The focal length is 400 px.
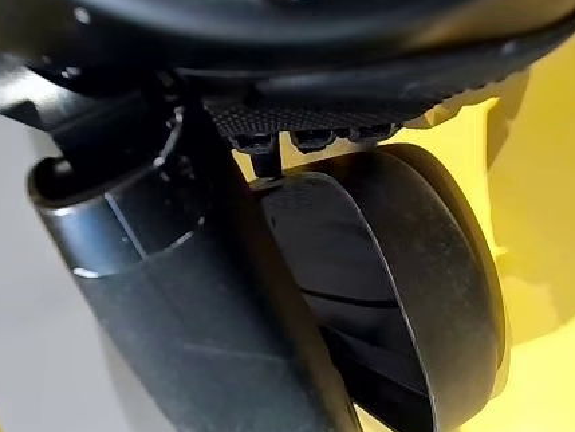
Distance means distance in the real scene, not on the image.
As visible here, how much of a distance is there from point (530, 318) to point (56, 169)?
15.1 centimetres

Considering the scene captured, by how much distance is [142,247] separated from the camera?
0.049 meters

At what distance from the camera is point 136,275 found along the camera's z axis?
0.049 m

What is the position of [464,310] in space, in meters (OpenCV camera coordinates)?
(0.059, 0.032, 0.138)

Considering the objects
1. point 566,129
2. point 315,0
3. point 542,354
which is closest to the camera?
point 315,0

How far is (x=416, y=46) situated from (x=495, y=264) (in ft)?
0.399

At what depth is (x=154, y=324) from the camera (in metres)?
0.051

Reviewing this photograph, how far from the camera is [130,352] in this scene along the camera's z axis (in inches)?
2.15

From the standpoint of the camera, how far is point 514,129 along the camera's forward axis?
5.05 inches

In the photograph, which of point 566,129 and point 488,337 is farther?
point 488,337

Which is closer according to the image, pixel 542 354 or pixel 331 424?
pixel 331 424

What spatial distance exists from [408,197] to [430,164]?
0.021 meters

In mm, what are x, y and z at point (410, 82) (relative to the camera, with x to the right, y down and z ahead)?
(16, -18, 56)

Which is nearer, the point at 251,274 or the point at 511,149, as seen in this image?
the point at 251,274

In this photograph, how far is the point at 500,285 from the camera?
0.491ft

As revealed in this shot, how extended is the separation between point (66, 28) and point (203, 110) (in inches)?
0.71

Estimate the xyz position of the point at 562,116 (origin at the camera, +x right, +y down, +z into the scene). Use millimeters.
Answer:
(74, -26, 115)

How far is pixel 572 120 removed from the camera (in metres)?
0.113

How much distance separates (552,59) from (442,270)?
0.066 metres

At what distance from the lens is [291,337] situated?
0.059 meters

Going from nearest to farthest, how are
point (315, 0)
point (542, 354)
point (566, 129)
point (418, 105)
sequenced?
point (315, 0)
point (418, 105)
point (566, 129)
point (542, 354)

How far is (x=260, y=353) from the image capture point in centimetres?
5.6
